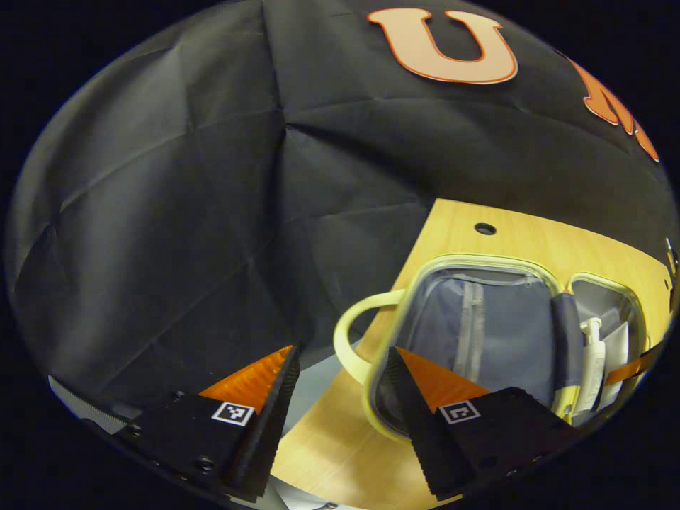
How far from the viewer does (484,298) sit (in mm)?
303

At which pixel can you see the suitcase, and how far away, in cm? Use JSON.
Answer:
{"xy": [477, 265], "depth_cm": 32.2}

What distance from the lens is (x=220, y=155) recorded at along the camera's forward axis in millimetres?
470

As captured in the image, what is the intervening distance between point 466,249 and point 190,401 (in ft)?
1.610

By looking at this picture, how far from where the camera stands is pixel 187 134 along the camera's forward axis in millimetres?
378

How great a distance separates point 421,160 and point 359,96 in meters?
0.254

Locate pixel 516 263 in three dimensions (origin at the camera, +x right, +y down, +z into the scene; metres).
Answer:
(0.298, 0.014, 0.297)

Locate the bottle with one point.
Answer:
[591,354]

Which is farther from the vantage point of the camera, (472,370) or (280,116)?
(280,116)

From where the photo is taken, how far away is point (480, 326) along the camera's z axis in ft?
0.887

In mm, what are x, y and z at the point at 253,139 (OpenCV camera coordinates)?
(-239, -366, 522)

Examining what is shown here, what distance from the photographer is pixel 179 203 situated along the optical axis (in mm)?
433

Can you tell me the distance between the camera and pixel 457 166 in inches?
18.93

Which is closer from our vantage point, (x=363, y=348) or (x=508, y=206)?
(x=363, y=348)

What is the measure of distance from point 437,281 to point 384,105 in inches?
18.90

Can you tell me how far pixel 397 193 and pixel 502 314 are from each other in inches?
19.34

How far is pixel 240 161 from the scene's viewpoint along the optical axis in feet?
1.700

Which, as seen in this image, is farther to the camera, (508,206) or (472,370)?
(508,206)

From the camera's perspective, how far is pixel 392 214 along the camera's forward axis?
0.676 m
